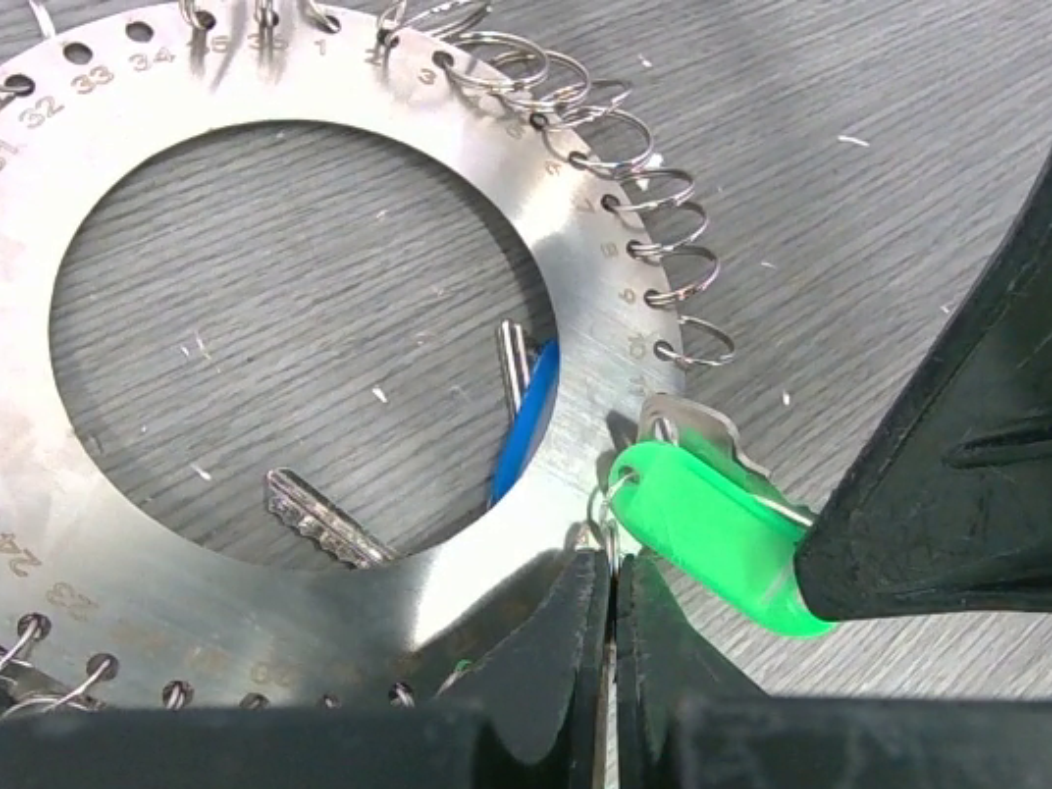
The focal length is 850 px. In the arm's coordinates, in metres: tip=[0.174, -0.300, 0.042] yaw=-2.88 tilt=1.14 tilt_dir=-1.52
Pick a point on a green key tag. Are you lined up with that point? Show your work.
Green key tag: at (683, 509)
Going straight down, the gripper lands at: (558, 589)
Offset right in the image ≈ 0.009 m
Offset up in the image ≈ 0.012 m
Image right, in the arm's axes = (cos(yaw), sin(yaw)) = (cos(-2.88), sin(-2.88)) = (-0.966, -0.259)
Image up, in the arm's axes = (-sin(yaw), cos(yaw)) = (0.259, -0.966)
Move = offset right × image right + offset up × image up = 0.009 × (-0.966, -0.259) + 0.012 × (0.259, -0.966) = (-0.006, -0.014) m
Target = tip + move = (0.174, -0.300) + (-0.006, -0.014) = (0.168, -0.314) m
Length of the move = √((-0.006)² + (-0.014)²) = 0.015 m
Lined up (within 0.02 m)? 0.015 < 0.02, so yes
